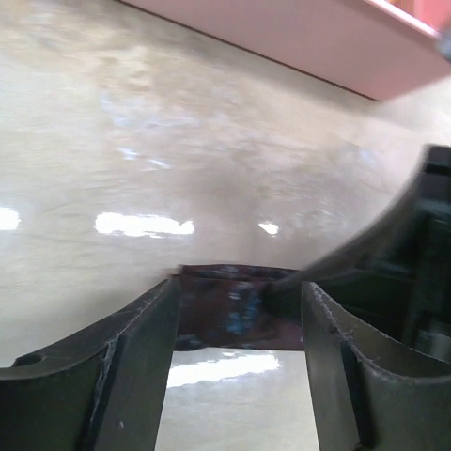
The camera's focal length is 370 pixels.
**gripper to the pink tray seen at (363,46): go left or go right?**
right

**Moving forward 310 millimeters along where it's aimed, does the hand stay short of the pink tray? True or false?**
False

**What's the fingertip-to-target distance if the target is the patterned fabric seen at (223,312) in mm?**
41

